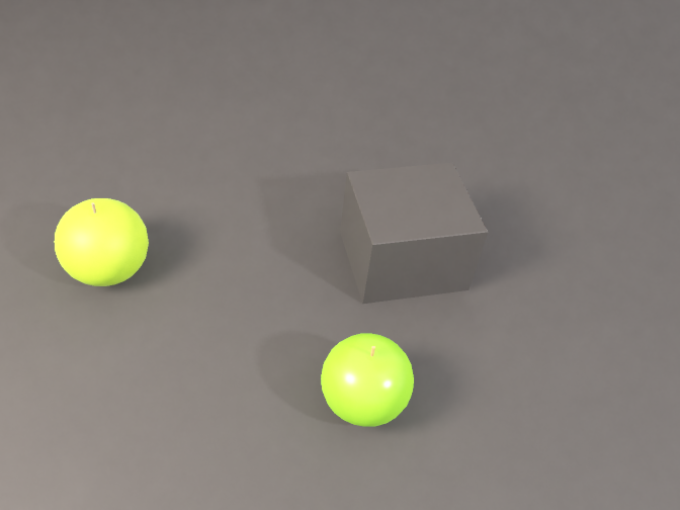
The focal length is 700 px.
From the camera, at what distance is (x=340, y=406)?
1.726 ft

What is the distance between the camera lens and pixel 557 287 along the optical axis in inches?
26.69

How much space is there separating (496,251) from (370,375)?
24.8 centimetres

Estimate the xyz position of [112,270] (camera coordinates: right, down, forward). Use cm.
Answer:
(-19.3, 1.3, 59.6)

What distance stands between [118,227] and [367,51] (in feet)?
1.582

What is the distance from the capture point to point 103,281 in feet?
1.983

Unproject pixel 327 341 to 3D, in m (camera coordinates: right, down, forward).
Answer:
(-0.011, 0.075, 0.613)

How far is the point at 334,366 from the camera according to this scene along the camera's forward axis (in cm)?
53.0

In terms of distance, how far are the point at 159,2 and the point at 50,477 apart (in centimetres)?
70.2

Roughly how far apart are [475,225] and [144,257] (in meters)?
0.293

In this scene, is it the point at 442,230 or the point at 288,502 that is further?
the point at 442,230

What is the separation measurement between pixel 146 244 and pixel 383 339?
0.231m

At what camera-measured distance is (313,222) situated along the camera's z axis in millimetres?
712

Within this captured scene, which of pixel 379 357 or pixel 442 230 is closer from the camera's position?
pixel 379 357

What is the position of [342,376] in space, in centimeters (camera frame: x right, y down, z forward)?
(0.2, 9.0, 52.2)

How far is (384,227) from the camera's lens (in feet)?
1.972

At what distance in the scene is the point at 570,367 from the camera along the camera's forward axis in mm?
615

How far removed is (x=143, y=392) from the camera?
565mm

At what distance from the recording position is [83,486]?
508mm

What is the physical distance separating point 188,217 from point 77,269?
141 mm
